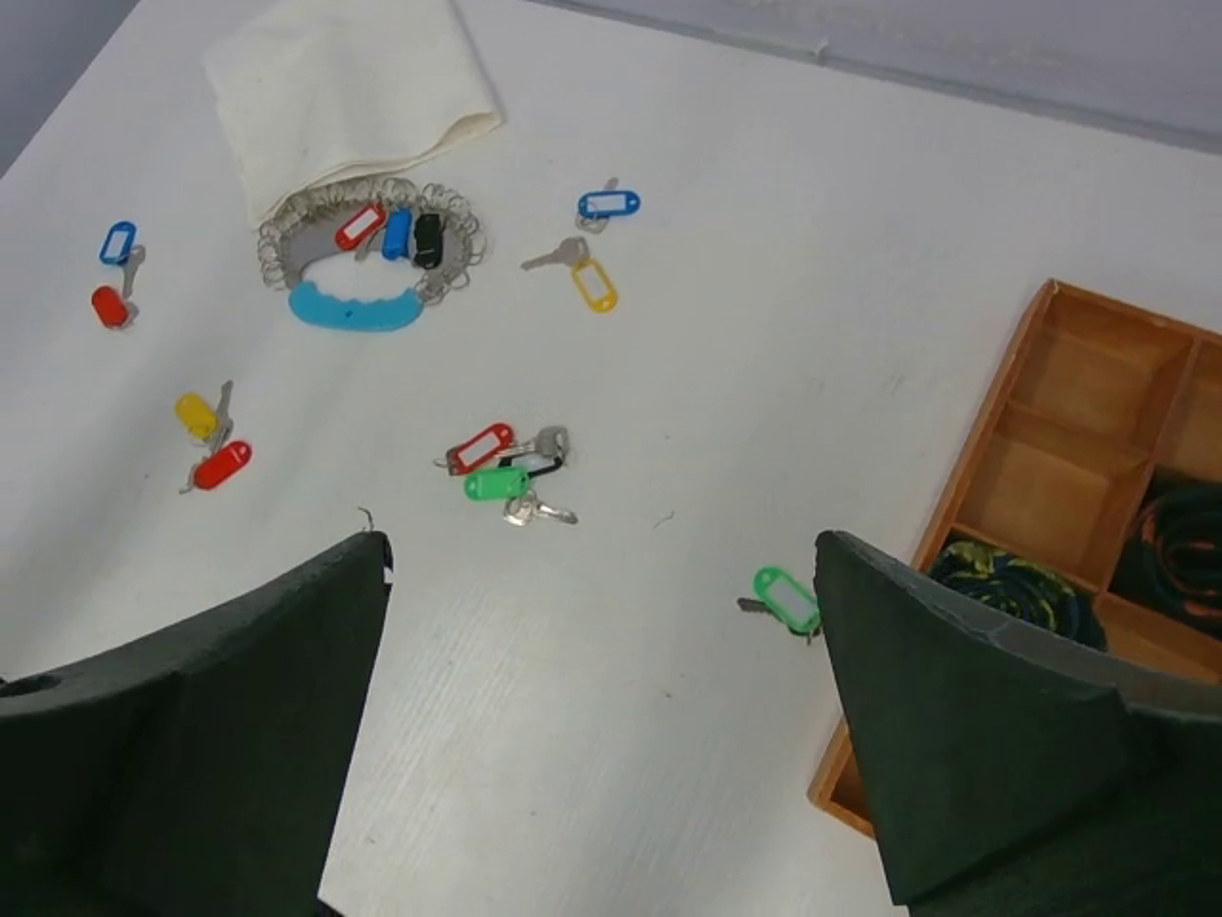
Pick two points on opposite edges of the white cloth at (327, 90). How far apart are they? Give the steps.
Physical span ≈ 23.5 cm
Edge pixels: (226, 129), (465, 38)
Apparent span = √((465 - 226)² + (129 - 38)²) = 256 px
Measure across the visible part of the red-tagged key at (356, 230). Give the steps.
Physical span ≈ 4.8 cm
Edge pixels: (339, 246), (382, 208)
Apparent span = √((382 - 339)² + (246 - 208)²) = 57 px
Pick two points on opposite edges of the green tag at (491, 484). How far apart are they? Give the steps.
Physical span ≈ 4.7 cm
Edge pixels: (464, 487), (527, 481)
Apparent span = √((527 - 464)² + (487 - 481)²) = 63 px
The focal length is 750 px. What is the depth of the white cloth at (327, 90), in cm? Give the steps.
Distance = focal length × physical span / apparent span = 750 × 23.5 / 256 = 68.8 cm
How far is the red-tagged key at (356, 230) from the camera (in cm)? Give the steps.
Distance = focal length × physical span / apparent span = 750 × 4.8 / 57 = 63.2 cm
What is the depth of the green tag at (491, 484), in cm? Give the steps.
Distance = focal length × physical span / apparent span = 750 × 4.7 / 63 = 56.0 cm
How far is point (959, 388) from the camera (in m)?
0.493
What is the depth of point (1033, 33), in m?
0.526
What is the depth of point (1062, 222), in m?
0.518
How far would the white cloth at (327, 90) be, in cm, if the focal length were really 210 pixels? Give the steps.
Distance = focal length × physical span / apparent span = 210 × 23.5 / 256 = 19.3 cm
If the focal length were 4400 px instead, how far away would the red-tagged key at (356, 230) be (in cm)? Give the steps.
Distance = focal length × physical span / apparent span = 4400 × 4.8 / 57 = 370.5 cm
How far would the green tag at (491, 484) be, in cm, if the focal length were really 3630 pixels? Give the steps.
Distance = focal length × physical span / apparent span = 3630 × 4.7 / 63 = 270.8 cm
